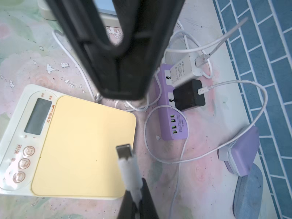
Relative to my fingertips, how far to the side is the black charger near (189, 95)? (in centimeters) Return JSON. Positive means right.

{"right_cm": 10.5}

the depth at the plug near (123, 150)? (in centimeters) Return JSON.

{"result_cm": 8.4}

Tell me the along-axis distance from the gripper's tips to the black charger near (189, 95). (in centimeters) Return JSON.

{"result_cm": 16.4}

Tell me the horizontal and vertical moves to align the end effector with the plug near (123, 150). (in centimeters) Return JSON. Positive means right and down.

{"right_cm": -0.7, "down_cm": -2.9}

